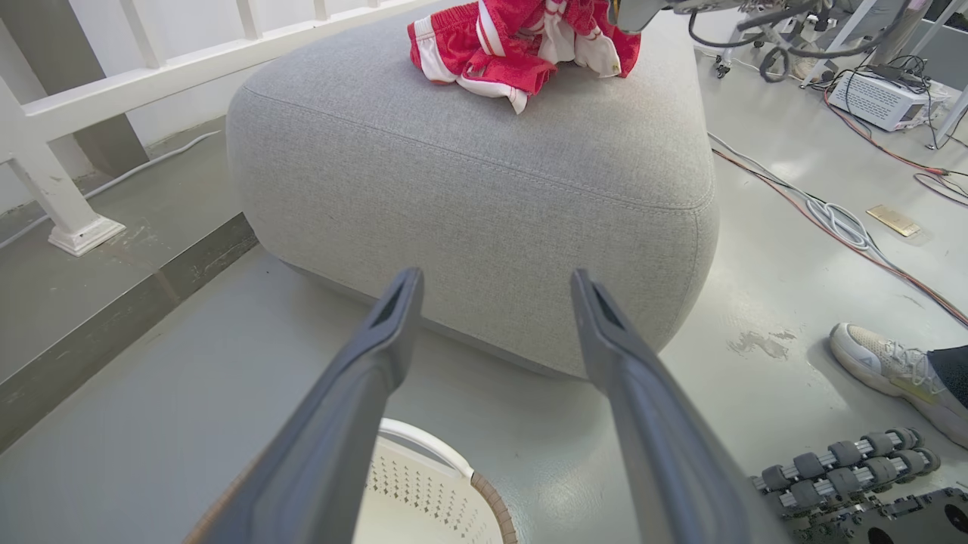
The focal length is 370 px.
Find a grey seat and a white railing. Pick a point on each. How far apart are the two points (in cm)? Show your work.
Grey seat: at (395, 171), depth ≈ 32.9 cm
White railing: at (109, 91), depth ≈ 45.9 cm
Difference in the image plane ≈ 44.4 cm
Depth difference = 45.9 - 32.9 = 13.0 cm
Straight-line distance = √(difference in the image plane² + depth difference²) = √(44.4² + 13.0²) = 46.3 cm
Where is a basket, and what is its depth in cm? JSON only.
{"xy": [432, 503], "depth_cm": 36.1}
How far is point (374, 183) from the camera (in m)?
0.339
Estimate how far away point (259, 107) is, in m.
0.359
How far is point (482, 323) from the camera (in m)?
0.394
